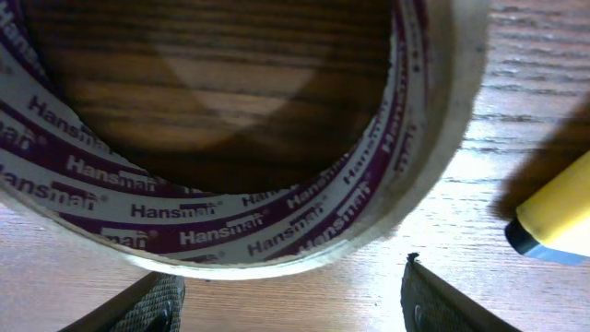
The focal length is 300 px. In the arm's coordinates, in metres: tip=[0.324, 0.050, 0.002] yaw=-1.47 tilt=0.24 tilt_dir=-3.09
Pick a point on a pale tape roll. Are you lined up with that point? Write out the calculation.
Pale tape roll: at (187, 231)
Going straight down, the gripper lands at: (292, 241)
Gap right in the picture ~ -0.028 m
Gap up in the picture ~ 0.025 m
Picture right, in the arm's axes = (cos(yaw), sin(yaw)) = (cos(-1.47), sin(-1.47)) = (0.101, -0.995)
Picture up, in the arm's axes = (-sin(yaw), cos(yaw)) = (0.995, 0.101)
Move = gap right * picture right + gap up * picture up = -0.028 * (0.101, -0.995) + 0.025 * (0.995, 0.101) = (0.022, 0.030) m
Target = tip + move = (0.324, 0.050) + (0.022, 0.030) = (0.346, 0.080) m
Length of the move = sqrt(0.022**2 + 0.030**2) = 0.037 m
Lined up (within 0.02 m)? 0.037 >= 0.02, so no
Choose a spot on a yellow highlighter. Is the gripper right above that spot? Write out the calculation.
Yellow highlighter: at (548, 233)
Going straight down, the gripper lands at: (292, 241)
Gap right in the picture ~ 0.068 m
Gap up in the picture ~ 0.023 m
Picture right, in the arm's axes = (cos(yaw), sin(yaw)) = (cos(-1.47), sin(-1.47)) = (0.101, -0.995)
Picture up, in the arm's axes = (-sin(yaw), cos(yaw)) = (0.995, 0.101)
Move = gap right * picture right + gap up * picture up = 0.068 * (0.101, -0.995) + 0.023 * (0.995, 0.101) = (0.030, -0.065) m
Target = tip + move = (0.324, 0.050) + (0.030, -0.065) = (0.354, -0.015) m
Length of the move = sqrt(0.030**2 + (-0.065)**2) = 0.072 m
Lined up (within 0.02 m)? 0.072 >= 0.02, so no
